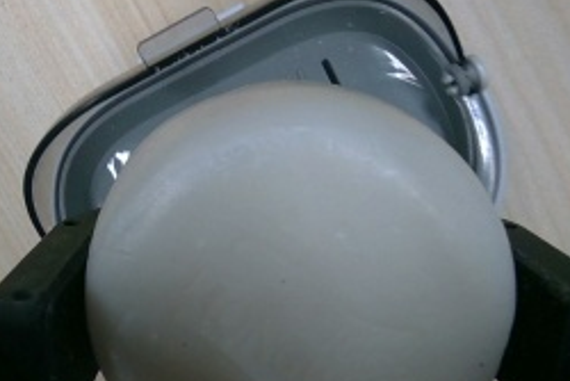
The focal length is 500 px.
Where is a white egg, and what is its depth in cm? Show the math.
Position in the image: (302, 293)
Edge pixels: (87, 282), (514, 282)
Size in pixels = 514 − 87 = 427 px
Actual size ≈ 6.4 cm
Depth = focal length × actual size / size in pixels = 500 × 6.4 / 427 = 7.5 cm
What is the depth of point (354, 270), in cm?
6.9
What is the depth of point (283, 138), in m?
0.067
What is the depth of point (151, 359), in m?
0.076
